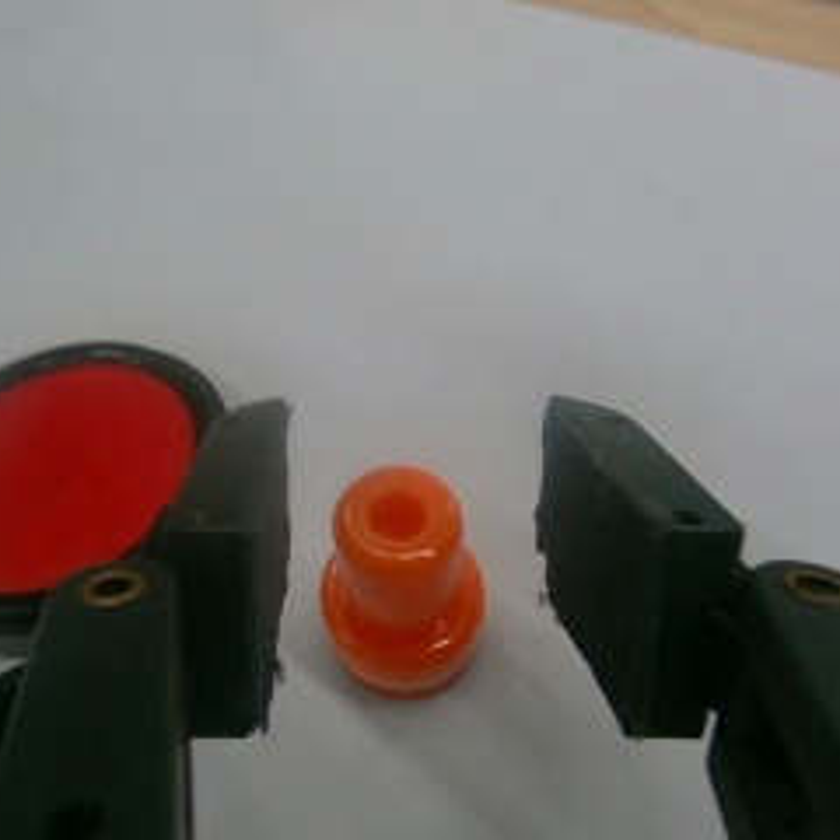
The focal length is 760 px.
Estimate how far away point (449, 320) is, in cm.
18.0
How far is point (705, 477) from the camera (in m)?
0.144
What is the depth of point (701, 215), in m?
0.196
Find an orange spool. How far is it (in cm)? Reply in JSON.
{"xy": [404, 582], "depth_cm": 10.7}
